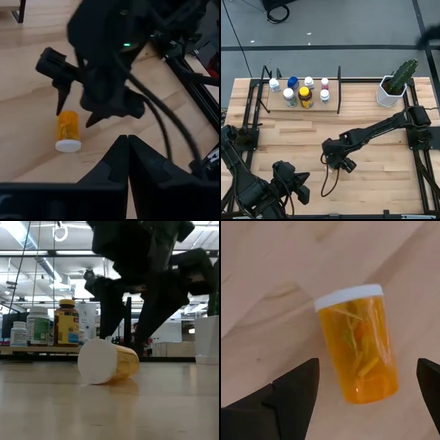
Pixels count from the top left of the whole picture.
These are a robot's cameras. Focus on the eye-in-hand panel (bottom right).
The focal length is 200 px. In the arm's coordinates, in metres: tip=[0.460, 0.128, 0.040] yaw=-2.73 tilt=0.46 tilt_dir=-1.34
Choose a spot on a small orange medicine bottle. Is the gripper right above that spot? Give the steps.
Small orange medicine bottle: pixel (356, 350)
Going straight down, the gripper lands at: (369, 365)
Offset right in the image ~ -0.008 m
Offset up in the image ~ 0.008 m
Image right, in the arm's axes = (cos(yaw), sin(yaw)) = (cos(-2.73), sin(-2.73)) = (-0.916, -0.400)
Image up, in the arm's axes = (-sin(yaw), cos(yaw)) = (0.400, -0.916)
Move = offset right * image right + offset up * image up = -0.008 * (-0.916, -0.400) + 0.008 * (0.400, -0.916) = (0.011, -0.004) m
Target = tip + move = (0.460, 0.128) + (0.011, -0.004) = (0.471, 0.124) m
Distance to move = sqrt(0.011**2 + (-0.004)**2) = 0.012 m
Lined up (within 0.02 m)? 0.012 < 0.02, so yes
